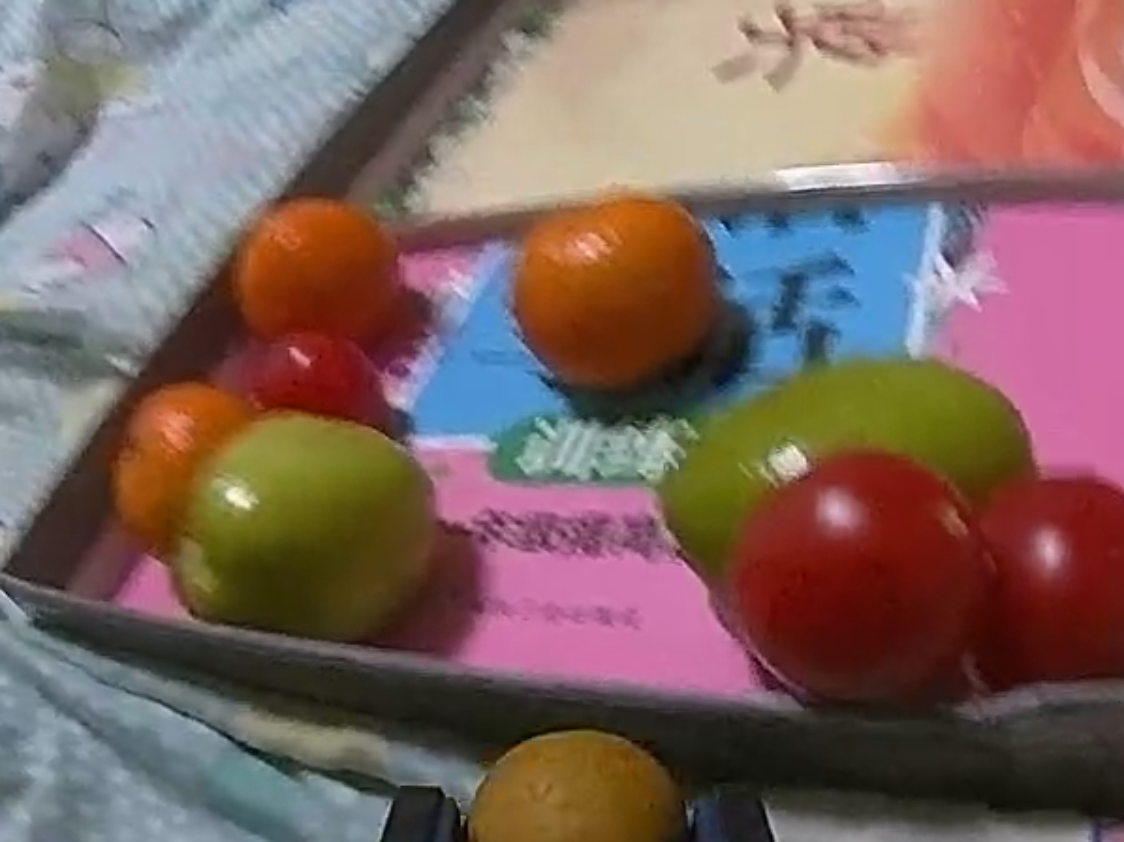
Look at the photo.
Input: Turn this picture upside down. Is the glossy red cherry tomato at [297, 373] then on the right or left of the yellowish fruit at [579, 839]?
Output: right
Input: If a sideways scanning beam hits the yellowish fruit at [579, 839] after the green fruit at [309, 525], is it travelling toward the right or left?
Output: right
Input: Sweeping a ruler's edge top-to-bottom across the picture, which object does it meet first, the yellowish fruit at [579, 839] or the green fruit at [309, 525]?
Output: the green fruit
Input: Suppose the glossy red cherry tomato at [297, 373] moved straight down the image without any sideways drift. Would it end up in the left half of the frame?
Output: yes
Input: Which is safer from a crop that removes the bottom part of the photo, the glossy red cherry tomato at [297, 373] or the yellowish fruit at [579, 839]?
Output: the glossy red cherry tomato
